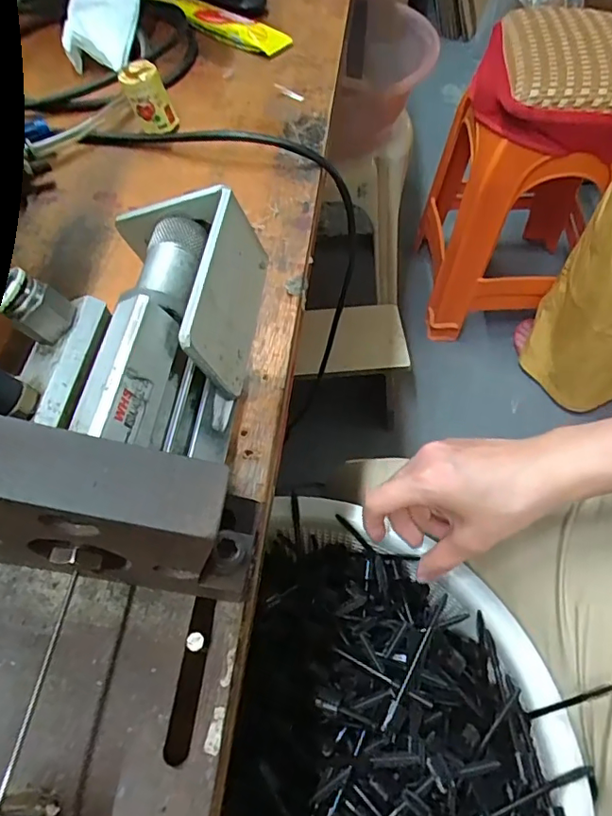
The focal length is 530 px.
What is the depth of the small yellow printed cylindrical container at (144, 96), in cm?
35.7
